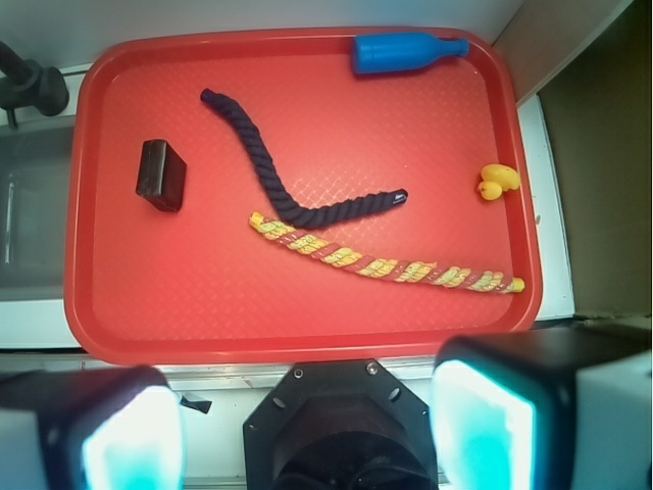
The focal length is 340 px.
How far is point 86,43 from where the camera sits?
0.978ft

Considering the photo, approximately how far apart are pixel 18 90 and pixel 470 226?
42.9 cm

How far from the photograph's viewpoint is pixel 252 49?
1.019 ft

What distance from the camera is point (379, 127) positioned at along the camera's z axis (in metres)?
0.312

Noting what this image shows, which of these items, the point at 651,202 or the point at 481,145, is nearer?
the point at 651,202

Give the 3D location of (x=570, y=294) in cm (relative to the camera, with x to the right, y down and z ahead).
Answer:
(25.8, 4.4, 31.7)

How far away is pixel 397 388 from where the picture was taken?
271 mm

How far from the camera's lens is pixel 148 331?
0.288 metres

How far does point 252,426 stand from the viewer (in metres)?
0.265

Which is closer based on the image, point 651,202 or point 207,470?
point 651,202

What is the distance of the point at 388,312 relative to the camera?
0.295m

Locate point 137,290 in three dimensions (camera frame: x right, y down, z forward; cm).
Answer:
(-15.2, 3.6, 29.1)

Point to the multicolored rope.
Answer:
(383, 263)

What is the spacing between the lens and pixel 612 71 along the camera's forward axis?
23.8 centimetres

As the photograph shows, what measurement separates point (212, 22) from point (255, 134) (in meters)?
0.110

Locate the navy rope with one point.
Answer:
[272, 175]

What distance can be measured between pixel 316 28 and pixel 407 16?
0.279ft

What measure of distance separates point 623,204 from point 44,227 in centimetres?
51.2
